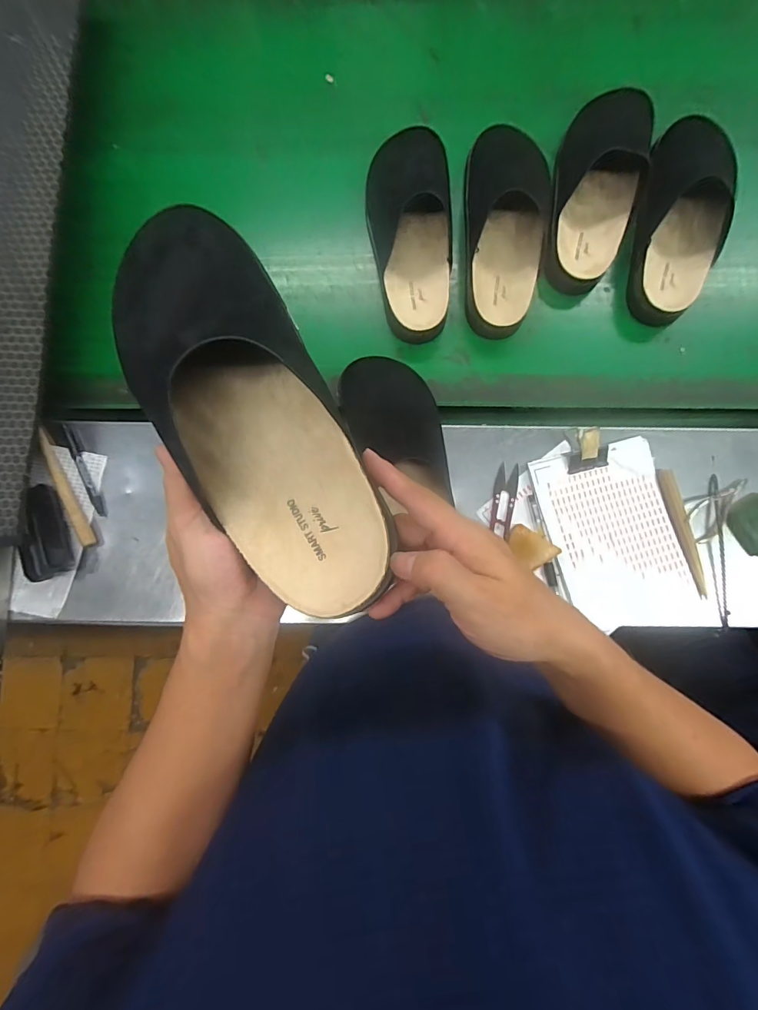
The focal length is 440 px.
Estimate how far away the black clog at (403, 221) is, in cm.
55.5
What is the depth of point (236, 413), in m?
0.209
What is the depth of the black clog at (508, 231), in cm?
56.3
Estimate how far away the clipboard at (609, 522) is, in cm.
51.9
